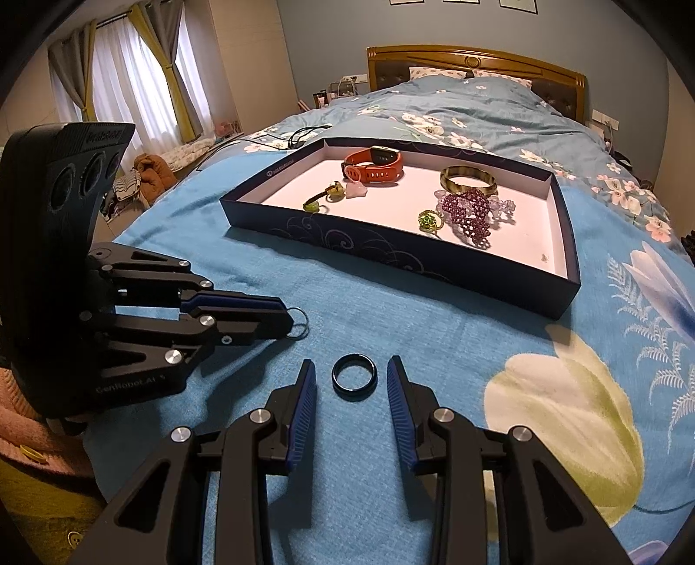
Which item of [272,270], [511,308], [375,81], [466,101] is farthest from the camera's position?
[375,81]

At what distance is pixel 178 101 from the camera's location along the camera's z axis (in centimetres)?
151.7

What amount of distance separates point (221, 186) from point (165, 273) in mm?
262

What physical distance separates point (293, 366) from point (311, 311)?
37mm

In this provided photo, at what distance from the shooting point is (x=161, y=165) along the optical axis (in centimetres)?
143.7

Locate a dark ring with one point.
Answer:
(354, 375)

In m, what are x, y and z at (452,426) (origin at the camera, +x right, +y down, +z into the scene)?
(0.032, 0.039, 0.072)

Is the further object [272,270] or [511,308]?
[272,270]

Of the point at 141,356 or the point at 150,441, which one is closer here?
the point at 141,356

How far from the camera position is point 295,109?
2.332 metres

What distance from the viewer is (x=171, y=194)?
371 mm

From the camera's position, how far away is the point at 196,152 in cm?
169.8

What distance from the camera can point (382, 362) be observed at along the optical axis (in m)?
0.132

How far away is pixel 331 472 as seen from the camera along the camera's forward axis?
0.099 metres

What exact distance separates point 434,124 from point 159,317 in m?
0.835

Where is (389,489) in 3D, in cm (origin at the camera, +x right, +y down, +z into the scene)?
(1.7, 7.9, 9.1)

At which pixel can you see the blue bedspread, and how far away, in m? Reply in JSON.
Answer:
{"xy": [391, 330], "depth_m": 0.144}

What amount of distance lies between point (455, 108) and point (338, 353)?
107.3cm

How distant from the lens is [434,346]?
133 millimetres
